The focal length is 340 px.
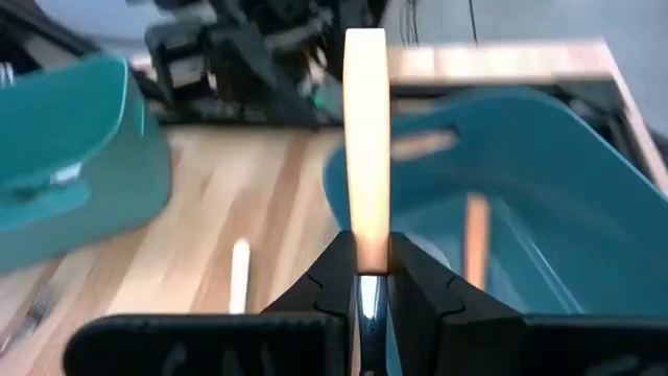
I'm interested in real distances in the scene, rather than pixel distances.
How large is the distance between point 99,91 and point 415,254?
45.7cm

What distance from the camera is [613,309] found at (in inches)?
9.55

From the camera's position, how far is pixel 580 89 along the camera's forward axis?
1.358ft

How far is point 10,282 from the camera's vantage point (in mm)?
368

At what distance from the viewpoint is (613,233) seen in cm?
23.2

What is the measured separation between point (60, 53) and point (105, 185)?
253mm

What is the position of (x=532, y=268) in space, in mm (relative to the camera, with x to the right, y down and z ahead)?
(173, 71, 297)

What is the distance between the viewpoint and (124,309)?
33.1 cm

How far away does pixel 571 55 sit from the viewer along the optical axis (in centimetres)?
45.6

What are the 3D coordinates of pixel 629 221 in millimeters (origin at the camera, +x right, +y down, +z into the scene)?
(192, 21, 219)

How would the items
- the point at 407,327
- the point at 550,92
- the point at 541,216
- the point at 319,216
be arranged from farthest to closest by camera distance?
the point at 550,92
the point at 319,216
the point at 541,216
the point at 407,327

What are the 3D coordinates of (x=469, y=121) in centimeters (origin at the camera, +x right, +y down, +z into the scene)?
(11.5, -5.9, 29.4)

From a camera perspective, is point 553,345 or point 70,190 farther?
point 70,190

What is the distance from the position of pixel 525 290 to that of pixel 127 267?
0.393 metres

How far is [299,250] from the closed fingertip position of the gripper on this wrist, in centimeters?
24.2

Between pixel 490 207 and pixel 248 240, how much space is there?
250mm

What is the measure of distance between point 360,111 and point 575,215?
0.802ft

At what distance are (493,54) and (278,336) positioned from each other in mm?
544

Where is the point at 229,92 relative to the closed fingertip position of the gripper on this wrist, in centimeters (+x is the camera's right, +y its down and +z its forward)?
(-9.2, -9.1, 14.3)

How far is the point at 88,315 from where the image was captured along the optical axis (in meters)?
0.332

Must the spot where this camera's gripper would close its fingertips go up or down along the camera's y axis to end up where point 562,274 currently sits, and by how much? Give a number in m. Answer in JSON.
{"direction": "down", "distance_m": 0.053}

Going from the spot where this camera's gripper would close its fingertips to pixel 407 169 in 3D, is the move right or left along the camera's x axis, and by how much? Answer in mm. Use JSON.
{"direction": "right", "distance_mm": 53}

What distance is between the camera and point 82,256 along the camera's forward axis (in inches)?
14.85

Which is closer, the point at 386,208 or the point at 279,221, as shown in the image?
the point at 386,208

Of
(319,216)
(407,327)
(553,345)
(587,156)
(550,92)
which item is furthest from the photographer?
(550,92)

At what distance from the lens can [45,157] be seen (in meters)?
0.433

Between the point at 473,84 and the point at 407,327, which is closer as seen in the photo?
the point at 407,327
